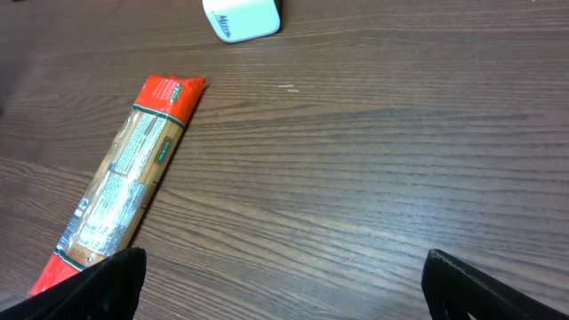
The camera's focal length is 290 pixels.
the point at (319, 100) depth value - 32 cm
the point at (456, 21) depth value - 30 cm
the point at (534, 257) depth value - 21 cm
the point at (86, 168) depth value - 39 cm
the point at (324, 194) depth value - 27 cm
